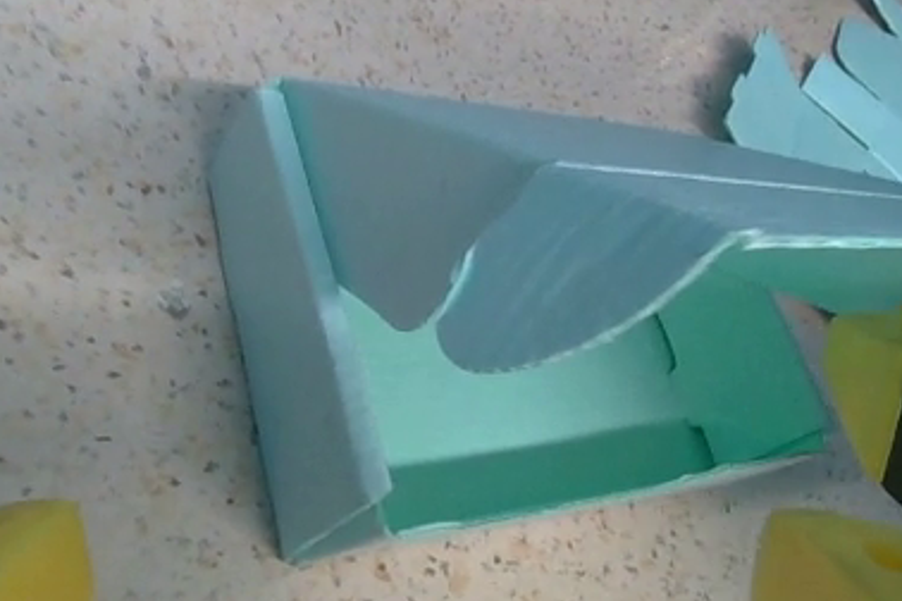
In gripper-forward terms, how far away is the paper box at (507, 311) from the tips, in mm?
43 millimeters
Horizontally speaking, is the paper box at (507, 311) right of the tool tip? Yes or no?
yes
